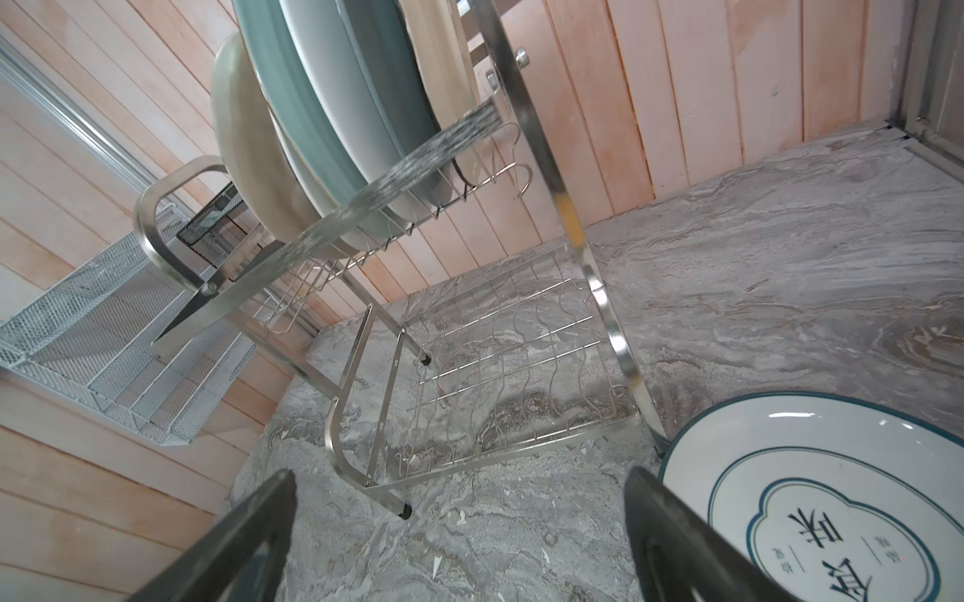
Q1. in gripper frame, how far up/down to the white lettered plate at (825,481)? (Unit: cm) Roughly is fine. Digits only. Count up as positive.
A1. -14

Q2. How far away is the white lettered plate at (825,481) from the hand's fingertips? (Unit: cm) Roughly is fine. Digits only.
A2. 32

